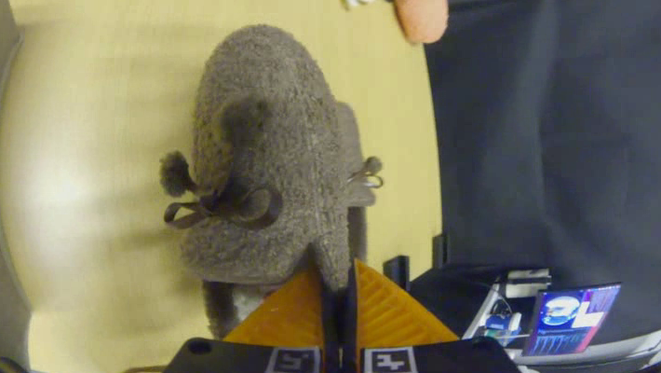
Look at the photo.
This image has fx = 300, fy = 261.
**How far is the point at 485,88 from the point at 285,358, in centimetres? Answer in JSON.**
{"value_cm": 109.5}

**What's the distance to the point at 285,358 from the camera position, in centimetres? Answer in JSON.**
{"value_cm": 7.0}

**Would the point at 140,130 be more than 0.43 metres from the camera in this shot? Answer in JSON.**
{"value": false}

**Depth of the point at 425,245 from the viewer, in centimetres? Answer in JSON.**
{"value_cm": 55.4}

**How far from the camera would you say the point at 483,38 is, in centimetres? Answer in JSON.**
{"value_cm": 85.2}

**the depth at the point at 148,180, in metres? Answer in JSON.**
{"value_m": 0.214}

